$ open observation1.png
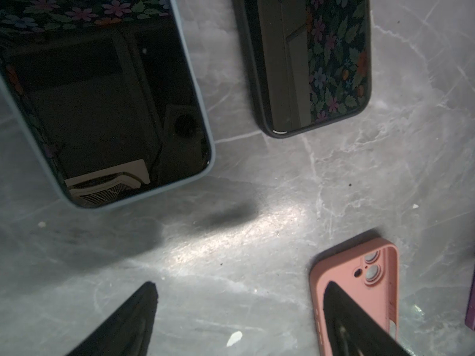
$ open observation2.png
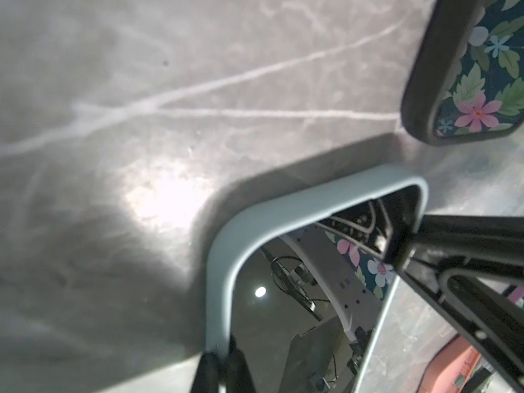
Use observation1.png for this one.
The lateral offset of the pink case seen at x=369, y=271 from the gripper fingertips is 4 inches to the right.
